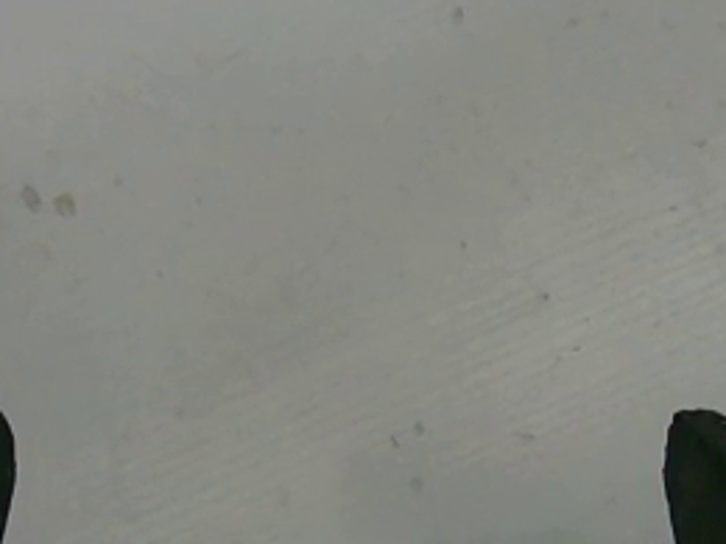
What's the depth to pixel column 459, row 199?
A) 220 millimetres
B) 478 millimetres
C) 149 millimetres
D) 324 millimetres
D
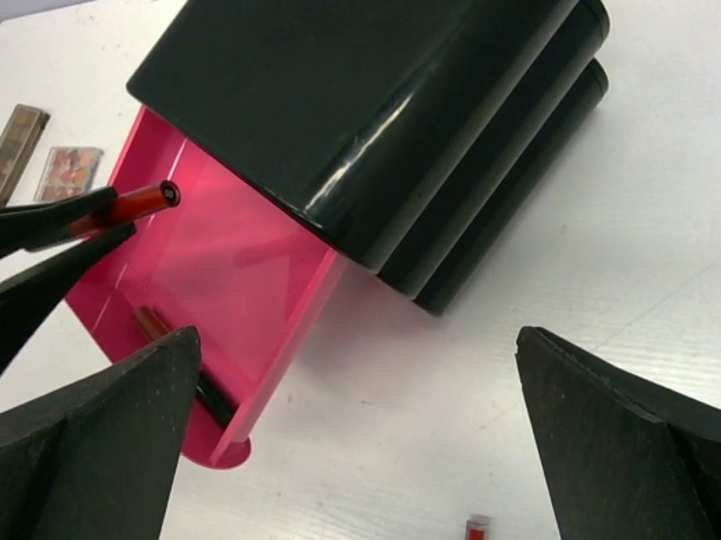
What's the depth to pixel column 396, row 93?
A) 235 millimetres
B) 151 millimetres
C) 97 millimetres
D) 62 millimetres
A
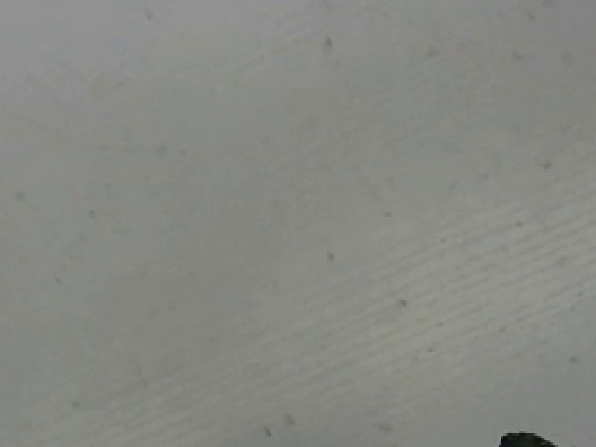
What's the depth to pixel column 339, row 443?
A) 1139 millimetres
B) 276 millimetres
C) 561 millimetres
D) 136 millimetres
B
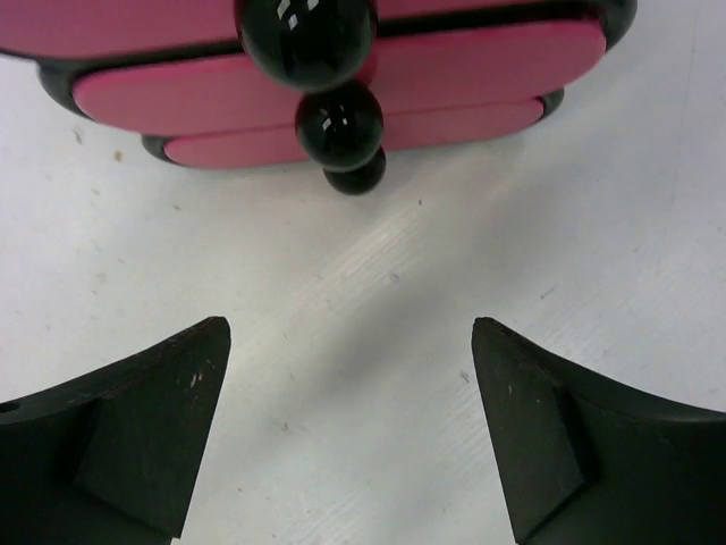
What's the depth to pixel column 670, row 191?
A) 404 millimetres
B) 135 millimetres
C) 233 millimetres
C
